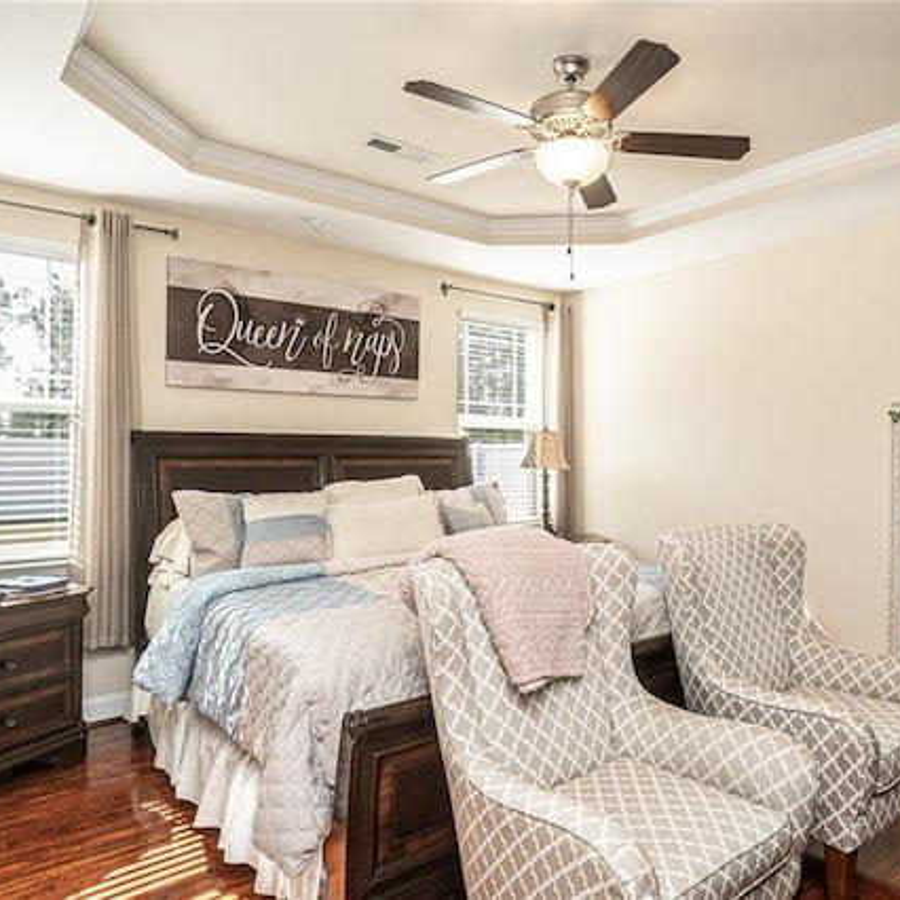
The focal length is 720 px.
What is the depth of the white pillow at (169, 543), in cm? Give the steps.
Opposite edges: (175, 518), (175, 572)
Real size ≈ 26.5 cm
Size in the image = 572 - 518 = 54 px
Distance = focal length × real size / size in the image = 720 × 26.5 / 54 = 353.3 cm
